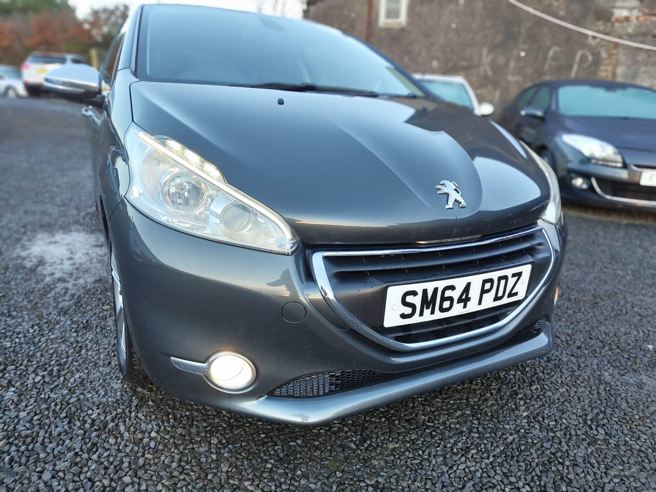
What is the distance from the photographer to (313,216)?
117 centimetres

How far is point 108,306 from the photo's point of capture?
2.11 metres

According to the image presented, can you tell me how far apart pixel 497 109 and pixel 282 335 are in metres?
10.8

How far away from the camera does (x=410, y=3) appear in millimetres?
11195

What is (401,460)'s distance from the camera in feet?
4.41

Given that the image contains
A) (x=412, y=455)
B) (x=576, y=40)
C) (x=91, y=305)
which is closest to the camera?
(x=412, y=455)

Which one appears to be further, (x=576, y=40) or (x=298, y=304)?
(x=576, y=40)

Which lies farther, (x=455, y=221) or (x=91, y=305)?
(x=91, y=305)

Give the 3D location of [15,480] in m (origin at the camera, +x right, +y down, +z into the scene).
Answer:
(-0.79, 0.60, 1.20)

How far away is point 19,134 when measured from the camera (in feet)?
26.4

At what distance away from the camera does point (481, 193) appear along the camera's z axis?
4.59 feet

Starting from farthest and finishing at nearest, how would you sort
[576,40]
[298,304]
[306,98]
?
[576,40] > [306,98] > [298,304]

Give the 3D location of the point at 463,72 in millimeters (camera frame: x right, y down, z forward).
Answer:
(3117, -3992, 10836)

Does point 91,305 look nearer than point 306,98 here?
No

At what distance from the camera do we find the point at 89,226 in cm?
328

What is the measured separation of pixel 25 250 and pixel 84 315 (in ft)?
3.62

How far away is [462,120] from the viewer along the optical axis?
1.95 metres

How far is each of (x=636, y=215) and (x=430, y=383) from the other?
3824 millimetres

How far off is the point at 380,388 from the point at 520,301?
0.53 m

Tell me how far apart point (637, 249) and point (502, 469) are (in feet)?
8.70

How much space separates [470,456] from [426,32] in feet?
37.6

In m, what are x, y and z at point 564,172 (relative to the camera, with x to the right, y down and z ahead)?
(2.02, -0.63, 4.02)

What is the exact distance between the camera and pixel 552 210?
1601 millimetres
